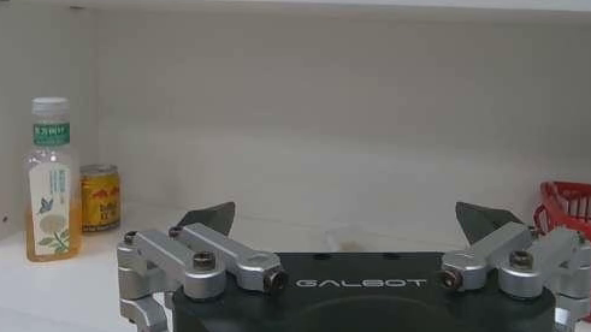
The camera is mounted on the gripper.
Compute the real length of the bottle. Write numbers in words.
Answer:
twenty-one centimetres
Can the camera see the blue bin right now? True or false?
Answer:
false
